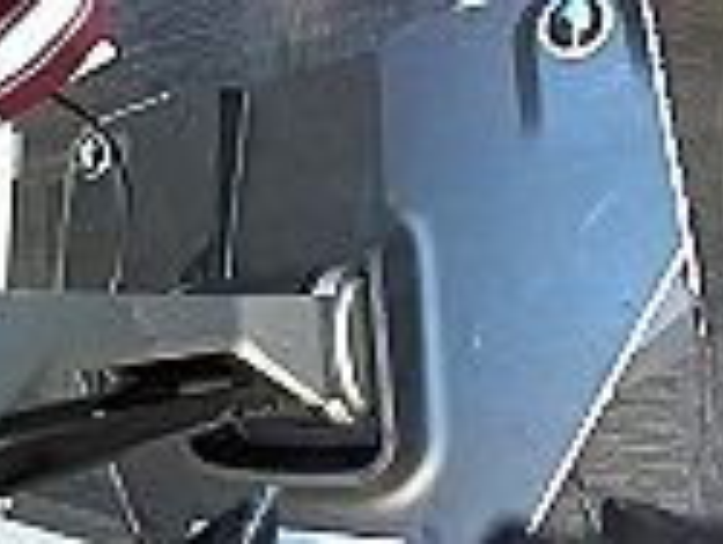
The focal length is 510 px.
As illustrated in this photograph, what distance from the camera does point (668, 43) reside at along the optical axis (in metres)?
0.671

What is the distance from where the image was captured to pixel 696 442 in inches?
24.58

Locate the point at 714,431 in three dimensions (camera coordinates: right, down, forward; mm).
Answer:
(431, 194, 621)

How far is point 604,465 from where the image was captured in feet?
2.140

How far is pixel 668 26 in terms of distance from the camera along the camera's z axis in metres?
0.673

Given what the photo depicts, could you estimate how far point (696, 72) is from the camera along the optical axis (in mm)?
661

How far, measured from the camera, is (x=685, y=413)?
633 mm

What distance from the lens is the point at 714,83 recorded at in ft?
2.149

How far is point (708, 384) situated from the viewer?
62.9 centimetres

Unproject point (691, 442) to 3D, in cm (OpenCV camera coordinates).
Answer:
(40.6, 21.1, 62.7)

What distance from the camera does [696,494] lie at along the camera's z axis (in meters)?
0.619

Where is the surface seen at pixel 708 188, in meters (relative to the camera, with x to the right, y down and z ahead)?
(0.441, -0.107, 0.650)
